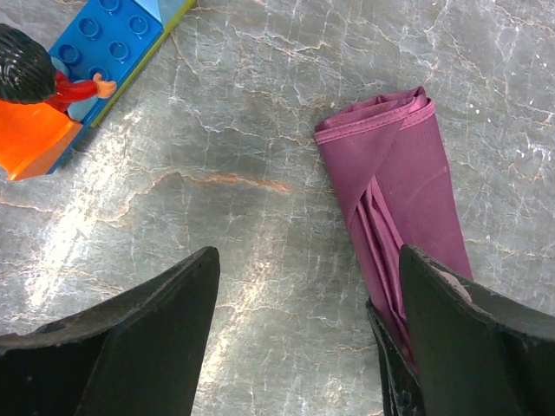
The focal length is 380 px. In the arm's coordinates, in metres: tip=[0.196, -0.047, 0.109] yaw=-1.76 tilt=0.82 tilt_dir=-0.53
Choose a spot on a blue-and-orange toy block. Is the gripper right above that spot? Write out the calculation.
Blue-and-orange toy block: pixel (115, 34)
Where the gripper would land: (255, 220)
Error right in the picture ≈ -0.073 m
Error up in the picture ≈ 0.100 m
Picture right, in the arm's axes = (cos(yaw), sin(yaw)) = (cos(-1.76), sin(-1.76)) = (-0.188, -0.982)
Picture up, in the arm's axes = (-sin(yaw), cos(yaw)) = (0.982, -0.188)
Move = error right × picture right + error up × picture up = -0.073 × (-0.188, -0.982) + 0.100 × (0.982, -0.188) = (0.112, 0.053) m
New position = tip + move = (0.196, -0.047) + (0.112, 0.053) = (0.308, 0.006) m
Length of the move = √(0.112² + 0.053²) = 0.124 m
Lined up (within 0.02 m)? 0.124 ≥ 0.02, so no
